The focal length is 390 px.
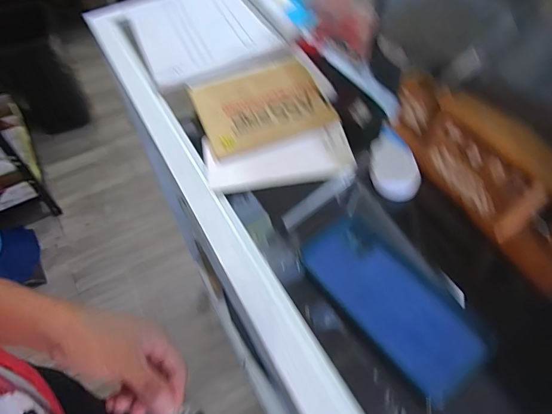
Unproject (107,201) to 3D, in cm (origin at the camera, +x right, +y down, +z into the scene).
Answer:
(-77.5, -2.3, 181.2)

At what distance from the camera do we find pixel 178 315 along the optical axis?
4.700 feet

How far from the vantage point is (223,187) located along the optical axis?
1.384 feet

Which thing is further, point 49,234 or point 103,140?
point 103,140

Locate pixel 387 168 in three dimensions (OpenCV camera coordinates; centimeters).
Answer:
(11.7, -4.0, 41.2)

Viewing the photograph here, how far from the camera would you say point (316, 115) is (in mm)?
479

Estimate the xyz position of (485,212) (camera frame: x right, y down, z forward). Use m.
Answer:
(0.194, 0.005, 0.364)

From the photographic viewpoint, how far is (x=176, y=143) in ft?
1.496

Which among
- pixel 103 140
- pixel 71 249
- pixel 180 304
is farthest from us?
pixel 103 140

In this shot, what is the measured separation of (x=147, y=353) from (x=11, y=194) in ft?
4.706

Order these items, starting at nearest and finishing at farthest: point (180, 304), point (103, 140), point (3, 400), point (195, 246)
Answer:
point (3, 400) < point (195, 246) < point (180, 304) < point (103, 140)

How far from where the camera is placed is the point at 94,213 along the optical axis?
1752mm

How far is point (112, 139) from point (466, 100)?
192.1 centimetres

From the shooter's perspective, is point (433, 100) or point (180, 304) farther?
point (180, 304)

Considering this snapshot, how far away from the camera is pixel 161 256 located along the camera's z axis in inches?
64.31

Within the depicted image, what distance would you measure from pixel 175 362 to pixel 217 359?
1003 millimetres

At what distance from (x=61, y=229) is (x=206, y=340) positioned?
81.5 centimetres

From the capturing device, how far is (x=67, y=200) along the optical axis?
178.8 centimetres

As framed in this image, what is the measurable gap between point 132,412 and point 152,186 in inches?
62.00

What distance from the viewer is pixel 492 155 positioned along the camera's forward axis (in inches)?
13.86

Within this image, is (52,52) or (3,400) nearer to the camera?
(3,400)

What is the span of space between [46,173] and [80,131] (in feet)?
1.110

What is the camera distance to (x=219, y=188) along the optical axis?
42.2 cm
